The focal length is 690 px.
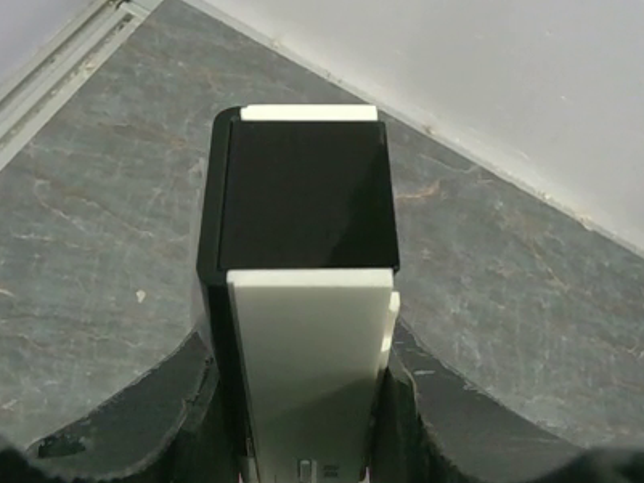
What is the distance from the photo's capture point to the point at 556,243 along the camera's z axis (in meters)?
0.729

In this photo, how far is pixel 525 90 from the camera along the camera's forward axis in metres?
0.699

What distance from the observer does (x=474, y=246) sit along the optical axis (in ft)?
2.250

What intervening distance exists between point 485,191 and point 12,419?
0.499 meters

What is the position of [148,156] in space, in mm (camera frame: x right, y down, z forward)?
(-153, -75, 606)

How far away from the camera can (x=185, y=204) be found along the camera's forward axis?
1.950 ft

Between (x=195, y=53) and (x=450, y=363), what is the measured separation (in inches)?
15.34

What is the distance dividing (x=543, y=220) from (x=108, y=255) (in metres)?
0.451

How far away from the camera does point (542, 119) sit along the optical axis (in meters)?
0.718

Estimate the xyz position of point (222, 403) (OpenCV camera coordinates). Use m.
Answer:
(-0.014, 0.023, 0.099)

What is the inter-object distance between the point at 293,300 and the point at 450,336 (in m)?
0.554

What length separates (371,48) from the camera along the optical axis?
0.727 meters

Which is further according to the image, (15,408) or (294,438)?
(15,408)

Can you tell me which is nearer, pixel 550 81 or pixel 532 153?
pixel 550 81

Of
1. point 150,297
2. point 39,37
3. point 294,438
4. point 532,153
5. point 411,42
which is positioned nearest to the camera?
point 294,438

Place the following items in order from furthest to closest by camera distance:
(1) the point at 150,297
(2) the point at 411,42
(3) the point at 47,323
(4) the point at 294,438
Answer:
(2) the point at 411,42, (1) the point at 150,297, (3) the point at 47,323, (4) the point at 294,438

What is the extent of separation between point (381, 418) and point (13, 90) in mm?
593

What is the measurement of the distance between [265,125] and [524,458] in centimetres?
4.9

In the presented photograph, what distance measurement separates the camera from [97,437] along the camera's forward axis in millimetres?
77

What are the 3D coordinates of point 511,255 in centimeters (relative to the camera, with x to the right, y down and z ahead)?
(19.0, 1.4, 69.7)

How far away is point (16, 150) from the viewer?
1.853 ft

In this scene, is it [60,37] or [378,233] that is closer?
[378,233]

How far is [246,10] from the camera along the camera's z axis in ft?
2.448
